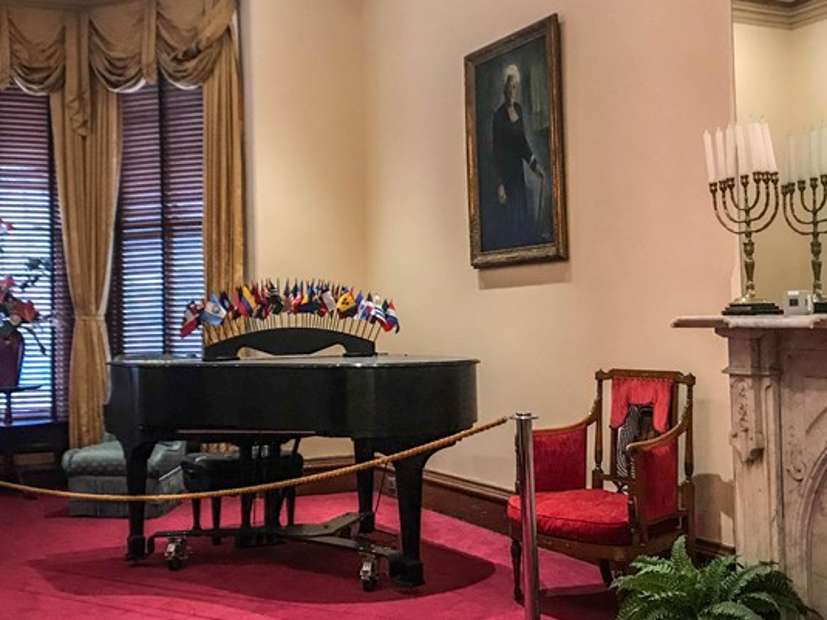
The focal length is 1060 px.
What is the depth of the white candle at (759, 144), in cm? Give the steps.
Opposite edges: (758, 121), (763, 172)
Real span ≈ 17.1 cm
Apparent span = √((763 - 758)² + (172 - 121)²) = 51 px
Depth = focal length · real span / apparent span = 1060 · 17.1 / 51 = 355.4 cm
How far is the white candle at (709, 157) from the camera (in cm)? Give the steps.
Opposite edges: (706, 130), (712, 183)
Real span ≈ 18.3 cm
Apparent span = √((712 - 706)² + (183 - 130)²) = 53 px
Depth = focal length · real span / apparent span = 1060 · 18.3 / 53 = 366.0 cm
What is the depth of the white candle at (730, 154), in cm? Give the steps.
Opposite edges: (730, 124), (731, 177)
Real span ≈ 18.1 cm
Apparent span = √((731 - 730)² + (177 - 124)²) = 53 px
Depth = focal length · real span / apparent span = 1060 · 18.1 / 53 = 362.0 cm
